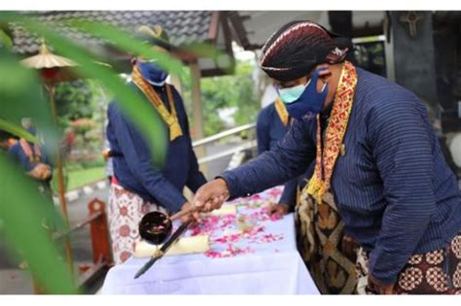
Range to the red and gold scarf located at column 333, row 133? 312 cm
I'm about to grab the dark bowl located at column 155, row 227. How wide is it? 14 cm
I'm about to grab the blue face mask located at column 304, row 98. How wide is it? 18 cm
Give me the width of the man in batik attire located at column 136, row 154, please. 44 cm
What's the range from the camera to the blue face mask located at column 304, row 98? 312 cm
